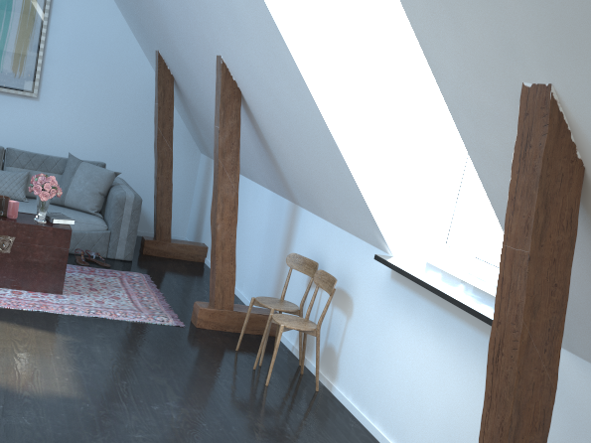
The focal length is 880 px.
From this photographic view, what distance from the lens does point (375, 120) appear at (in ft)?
15.5

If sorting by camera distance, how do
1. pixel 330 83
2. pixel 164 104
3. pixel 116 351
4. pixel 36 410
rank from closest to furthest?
1. pixel 36 410
2. pixel 330 83
3. pixel 116 351
4. pixel 164 104

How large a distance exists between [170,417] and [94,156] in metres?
4.85

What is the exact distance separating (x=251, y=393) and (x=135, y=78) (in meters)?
4.63

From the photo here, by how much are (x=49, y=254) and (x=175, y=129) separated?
3.10m

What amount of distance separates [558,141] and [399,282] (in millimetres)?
2307

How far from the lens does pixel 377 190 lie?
4801mm

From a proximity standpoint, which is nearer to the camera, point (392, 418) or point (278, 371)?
point (392, 418)

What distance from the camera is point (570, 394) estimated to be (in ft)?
11.3

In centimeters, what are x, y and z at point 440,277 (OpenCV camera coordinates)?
(73, 29, 455)

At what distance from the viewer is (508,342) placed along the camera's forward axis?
2.74m

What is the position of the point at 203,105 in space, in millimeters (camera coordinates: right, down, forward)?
(-784, -978, 7490)

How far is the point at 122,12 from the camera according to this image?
8.49 metres

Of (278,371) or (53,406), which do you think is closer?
(53,406)

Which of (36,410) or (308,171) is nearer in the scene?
(36,410)

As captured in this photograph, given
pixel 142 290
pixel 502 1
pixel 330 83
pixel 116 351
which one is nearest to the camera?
pixel 502 1

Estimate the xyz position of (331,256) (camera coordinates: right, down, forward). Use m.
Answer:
(0.23, 0.23, 5.70)

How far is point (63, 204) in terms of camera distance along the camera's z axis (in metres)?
7.84

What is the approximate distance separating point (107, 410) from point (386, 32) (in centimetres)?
240

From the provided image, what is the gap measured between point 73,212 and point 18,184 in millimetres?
564

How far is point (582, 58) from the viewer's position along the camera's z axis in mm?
2349

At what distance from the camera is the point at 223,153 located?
19.6ft

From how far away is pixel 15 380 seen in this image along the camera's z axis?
14.6ft
